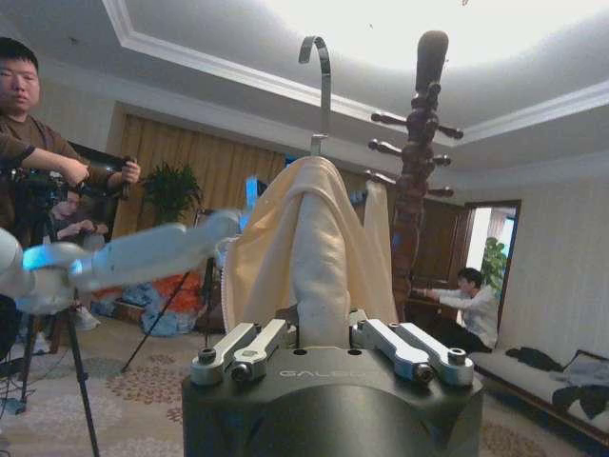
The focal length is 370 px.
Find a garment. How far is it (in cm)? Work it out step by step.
Location: (479, 309)
Edge pixels: (462, 319), (492, 289)
Span in the image = sqrt((492 - 462)^2 + (319 - 289)^2) = 42 px
True span: about 42.7 cm
Distance from the camera = focal length * true span / span in the image = 370 * 42.7 / 42 = 376.2 cm
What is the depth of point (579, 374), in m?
3.182
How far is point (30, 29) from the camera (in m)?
3.151
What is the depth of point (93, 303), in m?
3.608
